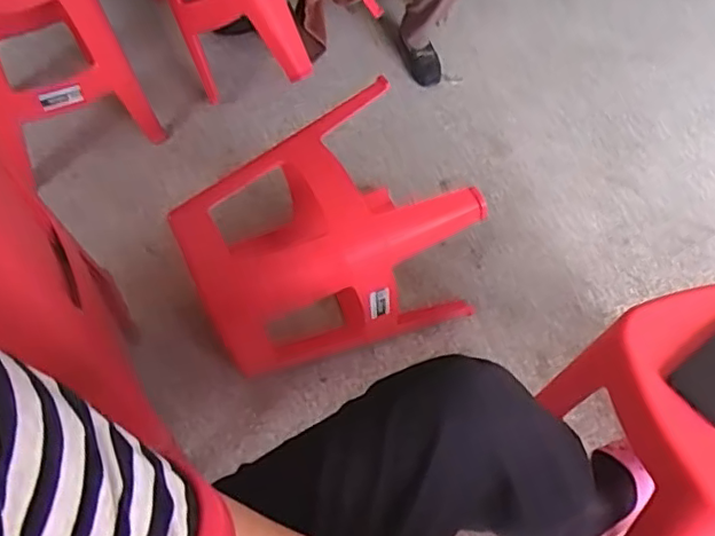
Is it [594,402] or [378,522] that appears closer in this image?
[378,522]

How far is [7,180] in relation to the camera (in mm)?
864

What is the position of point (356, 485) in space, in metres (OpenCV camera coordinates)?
(0.000, 0.169, 0.503)

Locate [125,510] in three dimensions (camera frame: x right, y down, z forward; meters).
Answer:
(-0.087, 0.091, 0.249)

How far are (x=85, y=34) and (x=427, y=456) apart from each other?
4.837ft

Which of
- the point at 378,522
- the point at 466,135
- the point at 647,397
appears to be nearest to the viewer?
the point at 378,522

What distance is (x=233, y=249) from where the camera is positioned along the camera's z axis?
4.336 ft

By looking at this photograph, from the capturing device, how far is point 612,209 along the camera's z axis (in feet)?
4.721

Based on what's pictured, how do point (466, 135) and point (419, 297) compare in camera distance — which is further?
point (466, 135)

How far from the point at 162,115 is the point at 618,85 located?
124.3 centimetres

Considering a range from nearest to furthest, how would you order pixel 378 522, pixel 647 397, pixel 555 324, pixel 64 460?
pixel 64 460 < pixel 378 522 < pixel 647 397 < pixel 555 324

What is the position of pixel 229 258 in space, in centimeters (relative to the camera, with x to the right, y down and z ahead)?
(-23.8, -1.8, 122.1)

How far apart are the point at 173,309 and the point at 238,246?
20.9cm

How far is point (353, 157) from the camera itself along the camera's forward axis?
1.592m

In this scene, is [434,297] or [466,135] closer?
[434,297]

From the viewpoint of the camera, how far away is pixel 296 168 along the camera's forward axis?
3.973ft

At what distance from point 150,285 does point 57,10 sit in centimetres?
64.0

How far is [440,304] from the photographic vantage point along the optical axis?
134.0 centimetres

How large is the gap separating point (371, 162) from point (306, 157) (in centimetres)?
39.6

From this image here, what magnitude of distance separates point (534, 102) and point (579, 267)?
1.727 ft

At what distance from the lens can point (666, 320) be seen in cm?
77.1

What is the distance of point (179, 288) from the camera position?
138.9 cm

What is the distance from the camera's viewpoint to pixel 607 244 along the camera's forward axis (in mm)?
1411
